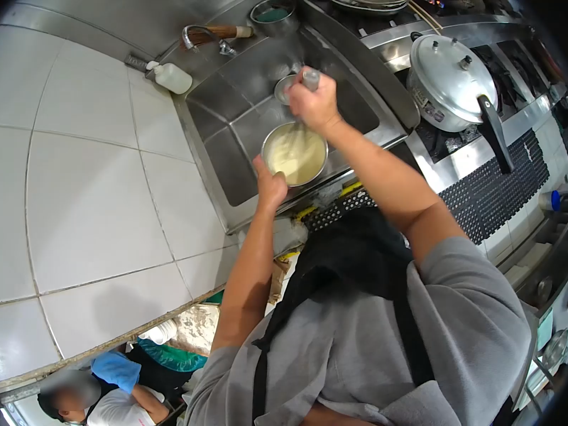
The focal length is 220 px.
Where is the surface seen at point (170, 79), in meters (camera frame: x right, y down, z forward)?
(-0.382, -0.472, 0.581)

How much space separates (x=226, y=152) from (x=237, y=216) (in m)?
0.405

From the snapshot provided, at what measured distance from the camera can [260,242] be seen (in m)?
0.456

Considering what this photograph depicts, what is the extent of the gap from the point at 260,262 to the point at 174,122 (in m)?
0.578

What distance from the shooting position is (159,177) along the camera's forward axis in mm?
481

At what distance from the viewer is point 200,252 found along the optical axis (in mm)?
505

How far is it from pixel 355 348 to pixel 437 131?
0.605 meters

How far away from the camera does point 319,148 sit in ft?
1.753

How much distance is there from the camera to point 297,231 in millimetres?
1297

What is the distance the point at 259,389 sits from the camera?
0.586 ft

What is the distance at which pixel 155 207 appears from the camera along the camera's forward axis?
16.93 inches

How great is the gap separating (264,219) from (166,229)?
0.723 feet

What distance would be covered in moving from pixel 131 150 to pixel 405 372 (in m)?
0.625

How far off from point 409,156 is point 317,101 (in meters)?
0.399

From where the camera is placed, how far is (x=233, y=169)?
0.901 meters

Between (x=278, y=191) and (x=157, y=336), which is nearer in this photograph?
(x=278, y=191)

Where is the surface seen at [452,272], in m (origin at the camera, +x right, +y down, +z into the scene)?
(0.185, 0.061, 0.179)

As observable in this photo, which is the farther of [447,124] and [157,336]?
[157,336]

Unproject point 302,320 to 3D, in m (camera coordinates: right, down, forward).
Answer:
(0.026, 0.140, 0.263)

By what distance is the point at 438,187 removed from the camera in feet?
1.665
